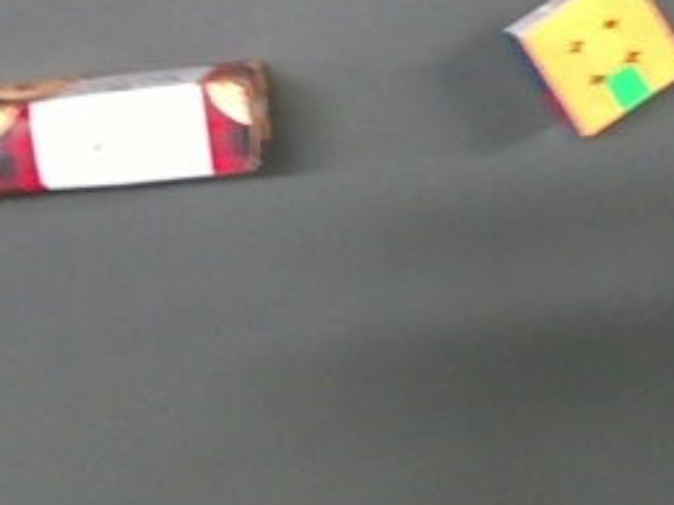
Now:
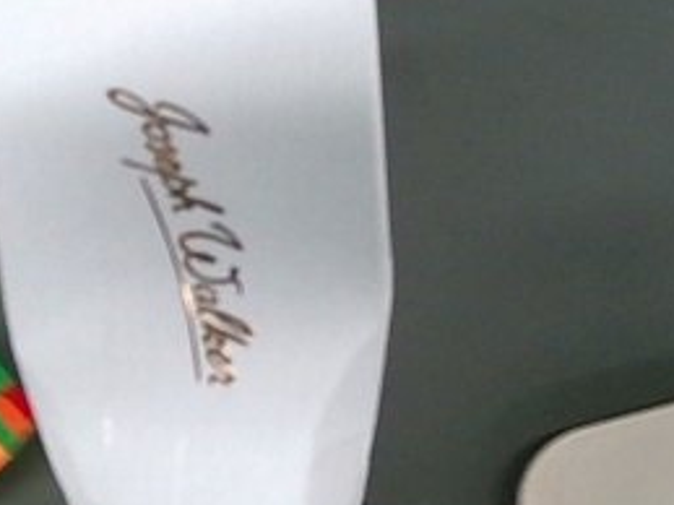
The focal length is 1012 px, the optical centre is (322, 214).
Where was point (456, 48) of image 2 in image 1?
out of view
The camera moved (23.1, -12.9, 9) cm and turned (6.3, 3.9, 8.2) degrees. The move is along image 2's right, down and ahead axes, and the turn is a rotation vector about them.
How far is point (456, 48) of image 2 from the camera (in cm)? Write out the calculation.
Match in image 1: out of view, so can't triangulate
Estimated depth ~ 41.6 cm
